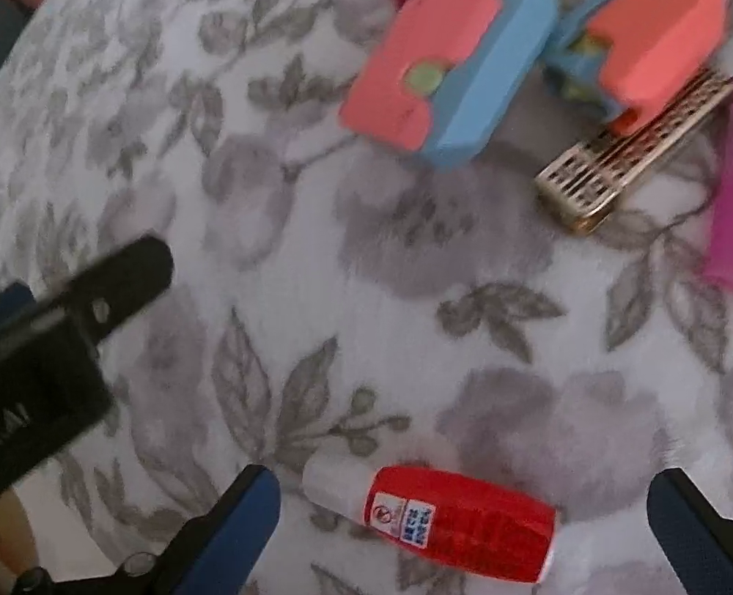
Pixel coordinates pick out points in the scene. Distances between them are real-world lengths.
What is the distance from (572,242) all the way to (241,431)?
5.17 inches

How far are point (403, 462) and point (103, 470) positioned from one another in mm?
158

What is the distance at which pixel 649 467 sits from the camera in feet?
0.35

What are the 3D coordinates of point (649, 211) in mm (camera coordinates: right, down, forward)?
(86, -29, 119)

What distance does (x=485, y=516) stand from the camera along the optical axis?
10.4 cm

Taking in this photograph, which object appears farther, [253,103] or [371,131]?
[253,103]

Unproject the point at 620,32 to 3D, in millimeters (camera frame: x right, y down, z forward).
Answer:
(66, -77, 96)

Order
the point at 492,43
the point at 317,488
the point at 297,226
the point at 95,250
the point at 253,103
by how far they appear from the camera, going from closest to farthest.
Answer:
the point at 492,43
the point at 317,488
the point at 297,226
the point at 253,103
the point at 95,250

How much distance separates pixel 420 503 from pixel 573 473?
0.05 m

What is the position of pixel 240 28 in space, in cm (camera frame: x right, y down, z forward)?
(-7.5, -14.4, 20.7)

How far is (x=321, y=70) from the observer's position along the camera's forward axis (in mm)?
177

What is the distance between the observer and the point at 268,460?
0.497ft

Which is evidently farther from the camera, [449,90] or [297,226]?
[297,226]

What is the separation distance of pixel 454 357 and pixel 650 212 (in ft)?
0.26

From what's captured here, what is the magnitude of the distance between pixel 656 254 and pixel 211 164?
7.06 inches

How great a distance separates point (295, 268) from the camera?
16.1cm

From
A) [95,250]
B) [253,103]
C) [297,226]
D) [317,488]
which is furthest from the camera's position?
[95,250]

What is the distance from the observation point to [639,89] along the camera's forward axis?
0.09 metres

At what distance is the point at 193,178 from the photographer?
0.19m

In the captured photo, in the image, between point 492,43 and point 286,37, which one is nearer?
point 492,43

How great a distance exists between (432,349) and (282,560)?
0.313 ft

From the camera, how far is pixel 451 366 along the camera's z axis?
0.439ft

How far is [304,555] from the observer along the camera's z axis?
0.14 meters
